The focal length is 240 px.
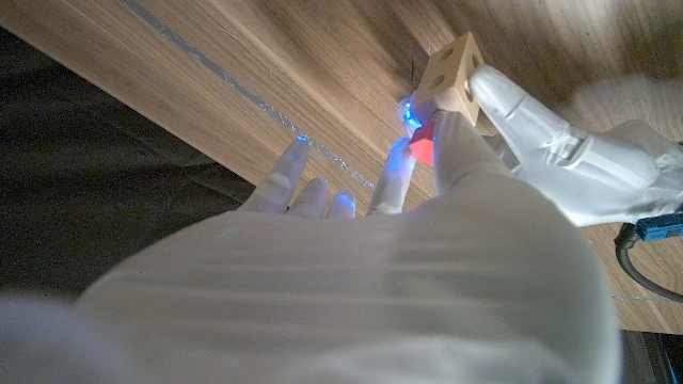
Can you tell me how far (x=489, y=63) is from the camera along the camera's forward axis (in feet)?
0.773

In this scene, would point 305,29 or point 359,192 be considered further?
point 359,192

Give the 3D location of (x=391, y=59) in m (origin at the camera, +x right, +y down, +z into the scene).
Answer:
(0.049, -0.143, 0.259)

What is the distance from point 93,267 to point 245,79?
1.285 feet

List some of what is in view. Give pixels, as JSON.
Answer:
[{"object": "screw", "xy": [421, 149]}, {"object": "block", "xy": [448, 69]}]

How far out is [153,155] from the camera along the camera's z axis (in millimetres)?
484

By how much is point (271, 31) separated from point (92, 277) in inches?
18.41

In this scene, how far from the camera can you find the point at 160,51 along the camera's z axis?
341mm

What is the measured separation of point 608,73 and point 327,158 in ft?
1.133

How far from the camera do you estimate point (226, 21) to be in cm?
27.9

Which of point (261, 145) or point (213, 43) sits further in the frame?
point (261, 145)

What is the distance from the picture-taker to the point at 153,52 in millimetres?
346

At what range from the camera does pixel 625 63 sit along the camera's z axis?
0.207m

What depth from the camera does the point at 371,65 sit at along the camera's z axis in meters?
0.271

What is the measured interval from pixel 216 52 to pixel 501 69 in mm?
344

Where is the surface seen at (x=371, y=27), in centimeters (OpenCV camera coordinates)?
(2.6, -16.2, 24.0)

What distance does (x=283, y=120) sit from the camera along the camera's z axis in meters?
0.380
